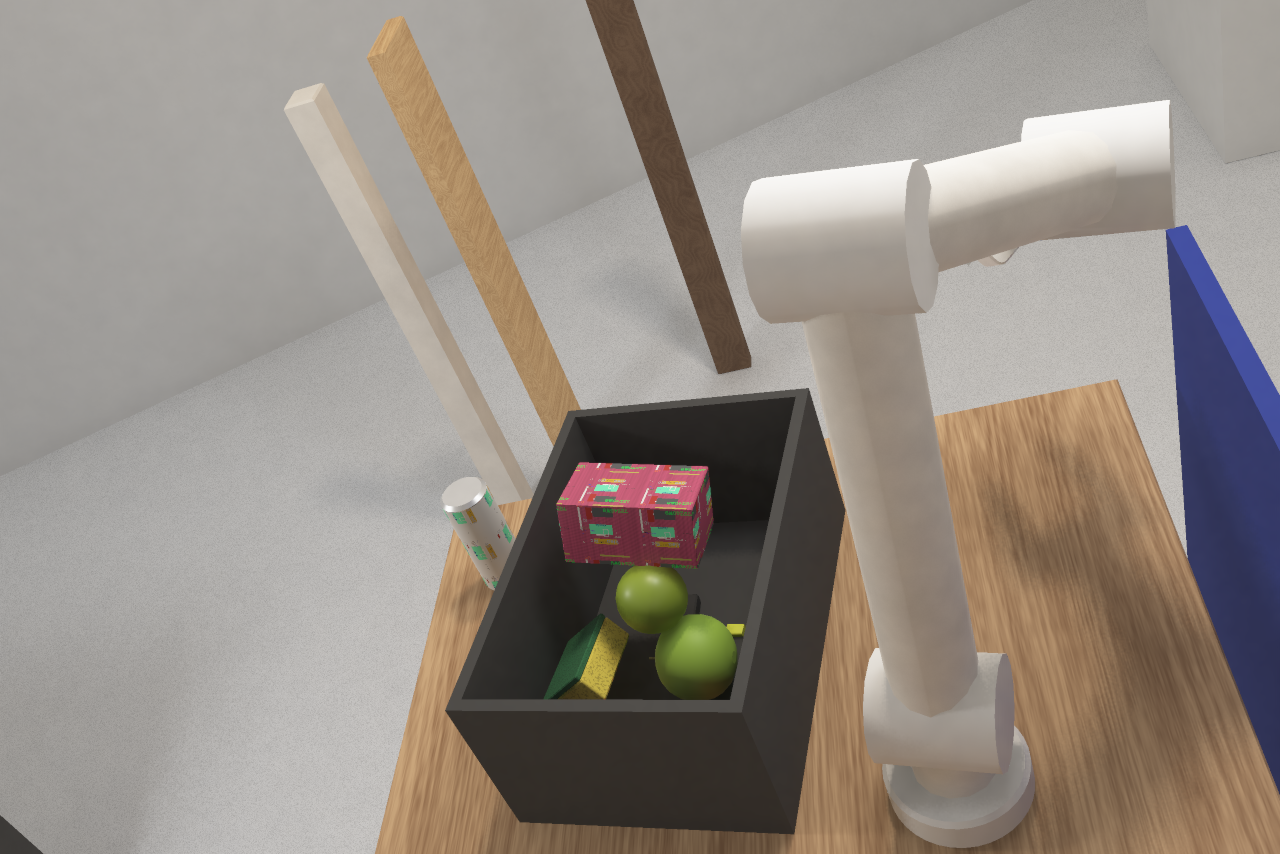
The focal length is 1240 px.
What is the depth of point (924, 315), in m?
2.965
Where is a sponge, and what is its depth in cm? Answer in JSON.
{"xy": [589, 662], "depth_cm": 114.1}
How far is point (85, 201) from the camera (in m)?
3.469
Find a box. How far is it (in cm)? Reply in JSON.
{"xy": [636, 515], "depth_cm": 110.8}
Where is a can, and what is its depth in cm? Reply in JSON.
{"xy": [479, 526], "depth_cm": 131.5}
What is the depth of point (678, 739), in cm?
98.2
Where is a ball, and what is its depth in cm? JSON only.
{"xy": [651, 598], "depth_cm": 111.2}
